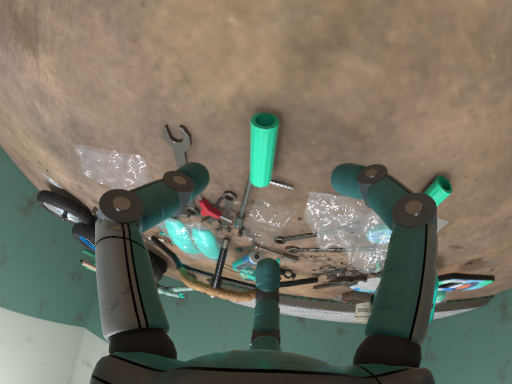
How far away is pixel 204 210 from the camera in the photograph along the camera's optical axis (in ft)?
1.570

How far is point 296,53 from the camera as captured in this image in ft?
0.623

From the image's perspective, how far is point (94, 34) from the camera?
0.189m

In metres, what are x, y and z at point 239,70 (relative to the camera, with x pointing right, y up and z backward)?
(-0.018, 0.136, -0.220)

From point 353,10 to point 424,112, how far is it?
5.56 inches

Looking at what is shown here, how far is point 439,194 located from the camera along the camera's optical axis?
0.246 metres

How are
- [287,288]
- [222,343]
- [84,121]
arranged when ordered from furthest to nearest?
[222,343]
[287,288]
[84,121]

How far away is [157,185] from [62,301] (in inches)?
86.35

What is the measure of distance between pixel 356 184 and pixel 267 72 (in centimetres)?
17.5

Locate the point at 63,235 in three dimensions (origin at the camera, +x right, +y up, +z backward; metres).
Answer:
(-1.537, -0.347, -1.265)

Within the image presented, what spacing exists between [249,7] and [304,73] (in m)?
0.090

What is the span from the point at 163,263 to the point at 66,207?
2.130 ft

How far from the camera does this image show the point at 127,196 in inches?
2.91

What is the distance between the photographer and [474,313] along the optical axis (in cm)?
84.9

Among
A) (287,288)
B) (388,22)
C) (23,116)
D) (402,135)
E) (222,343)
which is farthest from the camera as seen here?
(222,343)

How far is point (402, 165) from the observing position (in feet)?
0.872

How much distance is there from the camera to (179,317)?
1.673 m

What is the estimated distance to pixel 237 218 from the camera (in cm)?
46.7

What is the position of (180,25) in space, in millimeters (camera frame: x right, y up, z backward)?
(-82, 181, -182)

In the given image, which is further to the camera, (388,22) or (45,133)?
(45,133)

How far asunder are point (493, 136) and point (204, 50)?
39.0 cm

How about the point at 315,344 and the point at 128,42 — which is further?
the point at 315,344

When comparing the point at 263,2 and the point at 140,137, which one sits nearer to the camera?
the point at 263,2
